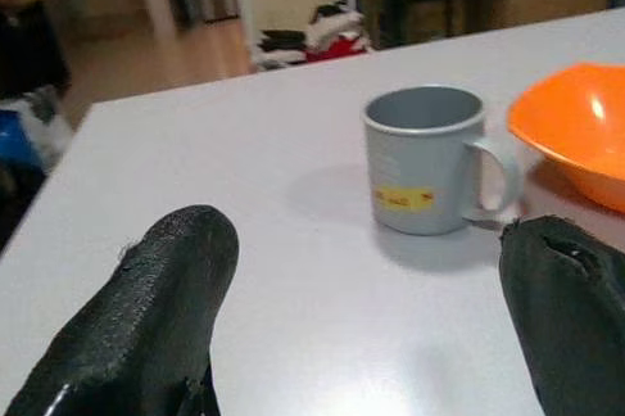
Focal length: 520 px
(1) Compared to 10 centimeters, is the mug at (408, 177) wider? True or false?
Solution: False
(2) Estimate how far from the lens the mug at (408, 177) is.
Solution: 31.5 centimeters
